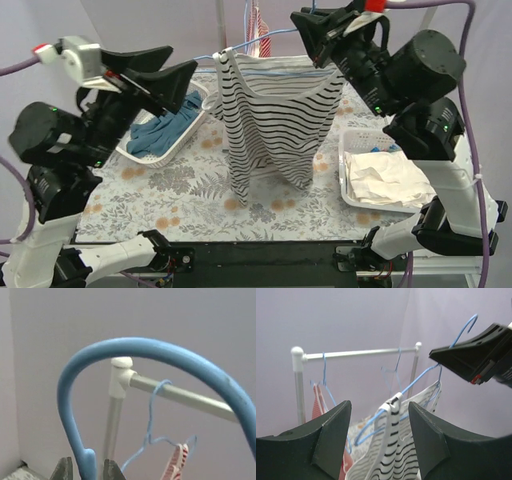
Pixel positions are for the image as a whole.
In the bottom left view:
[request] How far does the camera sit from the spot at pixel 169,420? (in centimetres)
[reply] approximately 77.0 cm
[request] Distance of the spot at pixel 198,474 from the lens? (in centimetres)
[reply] approximately 77.1 cm
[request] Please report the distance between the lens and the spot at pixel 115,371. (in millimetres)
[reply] approximately 474 mm
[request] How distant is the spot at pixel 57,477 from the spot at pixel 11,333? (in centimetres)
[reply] approximately 90.5 cm
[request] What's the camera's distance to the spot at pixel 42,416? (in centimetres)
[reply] approximately 98.2 cm
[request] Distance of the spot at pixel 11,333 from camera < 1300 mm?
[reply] yes
